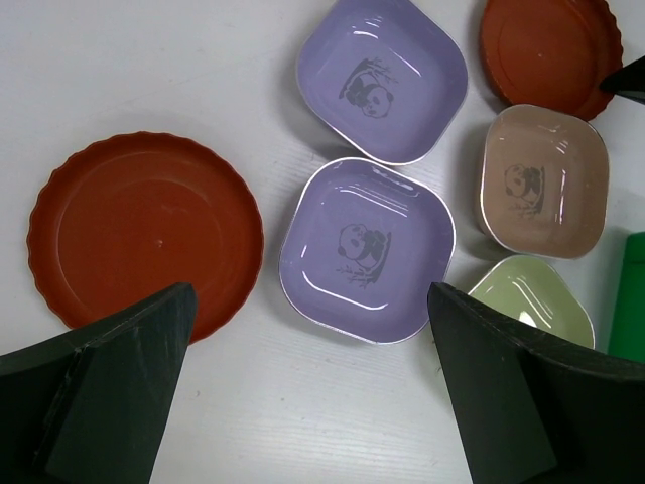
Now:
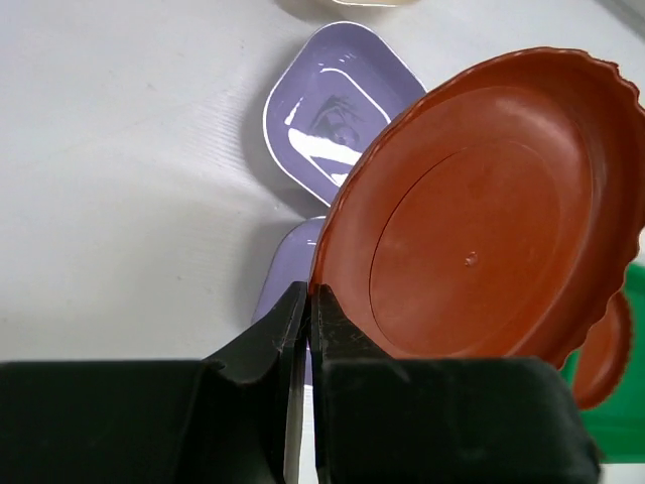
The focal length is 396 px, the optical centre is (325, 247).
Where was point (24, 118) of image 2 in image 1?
[100, 74]
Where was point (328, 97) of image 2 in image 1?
[361, 60]
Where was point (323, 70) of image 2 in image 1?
[355, 32]
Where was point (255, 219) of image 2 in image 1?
[291, 168]
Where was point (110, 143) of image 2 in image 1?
[165, 96]
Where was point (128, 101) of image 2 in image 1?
[182, 61]
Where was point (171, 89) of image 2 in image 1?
[219, 52]
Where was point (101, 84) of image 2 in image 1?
[161, 48]
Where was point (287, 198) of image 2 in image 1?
[322, 150]
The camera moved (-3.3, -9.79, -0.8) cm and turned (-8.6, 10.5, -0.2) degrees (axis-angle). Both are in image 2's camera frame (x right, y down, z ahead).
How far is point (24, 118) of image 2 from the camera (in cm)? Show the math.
Same point in image 1: (100, 74)
Lens distortion: small
With the camera's turn undone = (100, 74) rotated by (8.6, -10.5, 0.2) degrees = (-36, -36)
Disparity in y = -36 - 118 = -154 px
Pixels from centre = -36 - 247 = -283 px
Depth = (focal length · move down - pixels from centre · move ahead) / disparity = (396 · (-9.79) - (-283) · (-0.8)) / (-154) = (-3876.84 - 226.4) / (-154) = -4103.24 / (-154) = 26.6 cm
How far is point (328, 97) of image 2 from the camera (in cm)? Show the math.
Same point in image 1: (361, 60)
Lens distortion: small
With the camera's turn undone = (361, 60) rotated by (8.6, -10.5, 0.2) degrees = (289, -19)
Disparity in y = -19 - 97 = -116 px
Pixels from centre = -19 - 247 = -266 px
Depth = (focal length · move down - pixels from centre · move ahead) / disparity = (396 · (-9.79) - (-266) · (-0.8)) / (-116) = (-3876.84 - 212.8) / (-116) = -4089.64 / (-116) = 35.3 cm
